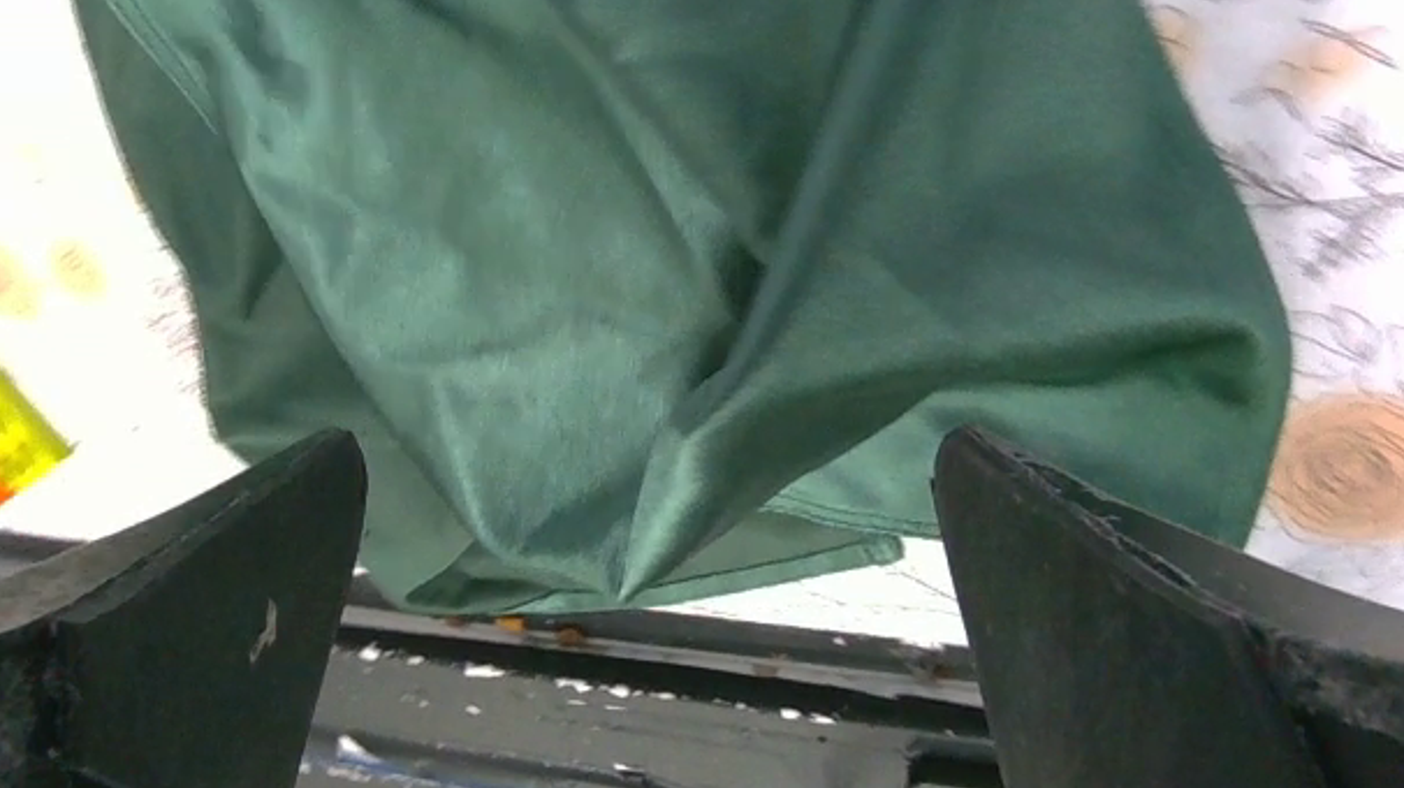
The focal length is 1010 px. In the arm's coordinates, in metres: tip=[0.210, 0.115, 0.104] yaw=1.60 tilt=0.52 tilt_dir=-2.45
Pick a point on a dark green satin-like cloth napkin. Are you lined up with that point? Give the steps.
Dark green satin-like cloth napkin: pixel (675, 165)
Going straight down, the gripper lands at: (764, 263)
Error right in the image ≈ -0.018 m
Error up in the image ≈ 0.020 m
Image right, in the arm's axes = (cos(yaw), sin(yaw)) = (cos(1.60), sin(1.60)) = (-0.029, 1.000)
Image up, in the arm's axes = (-sin(yaw), cos(yaw)) = (-1.000, -0.029)
Move = error right · image right + error up · image up = -0.018 · (-0.029, 1.000) + 0.020 · (-1.000, -0.029) = (-0.019, -0.019) m
New position = tip + move = (0.210, 0.115) + (-0.019, -0.019) = (0.191, 0.096) m
Length of the move = √((-0.019)² + (-0.019)²) = 0.027 m
Lined up (within 0.02 m)? 0.027 ≥ 0.02, so no
